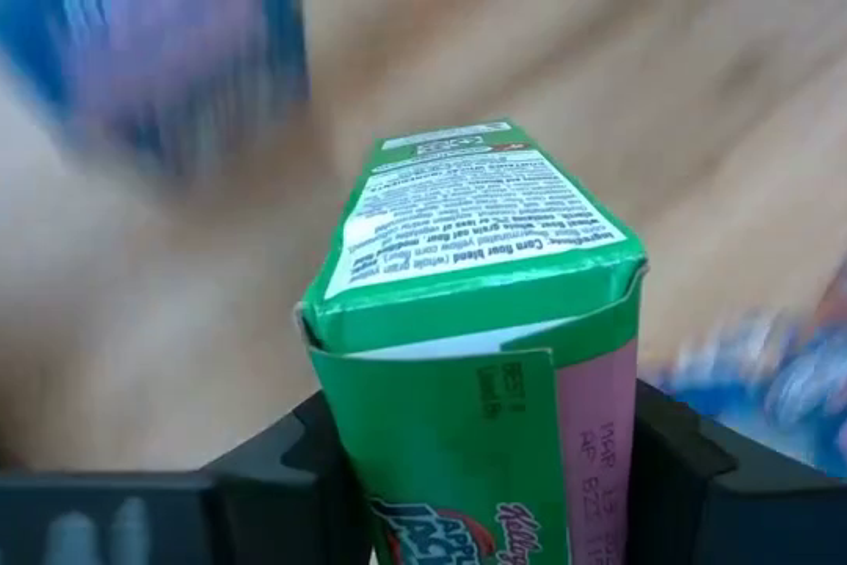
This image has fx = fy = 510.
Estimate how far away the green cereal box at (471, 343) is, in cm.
6.1
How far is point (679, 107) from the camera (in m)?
0.29
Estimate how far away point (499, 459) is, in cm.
6.2
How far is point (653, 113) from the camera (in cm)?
29.0
